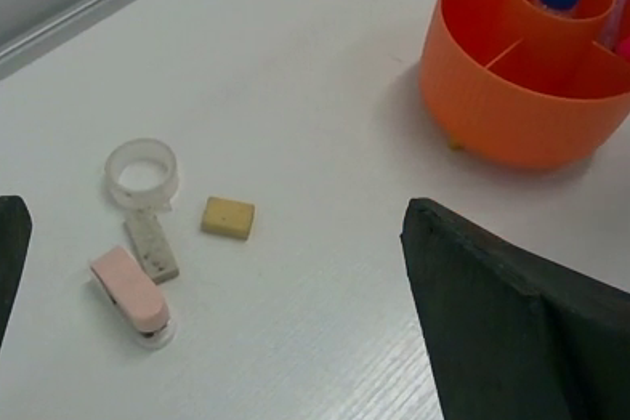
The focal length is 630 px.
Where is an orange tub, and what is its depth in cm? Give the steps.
Location: (494, 76)
Edges: (429, 107), (604, 20)
Span in the image = sqrt((604 - 429)^2 + (107 - 20)^2) = 195 px
Physical span: about 12.1 cm
Distance = focal length * physical span / span in the image = 630 * 12.1 / 195 = 39.1 cm
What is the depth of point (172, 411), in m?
0.356
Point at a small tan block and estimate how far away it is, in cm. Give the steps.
Location: (226, 217)
Edges: (204, 213), (251, 223)
Span in the image = sqrt((251 - 204)^2 + (223 - 213)^2) = 48 px
Physical span: about 3.2 cm
Distance = focal length * physical span / span in the image = 630 * 3.2 / 48 = 42.0 cm
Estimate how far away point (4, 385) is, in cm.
36.5
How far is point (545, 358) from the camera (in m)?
0.081
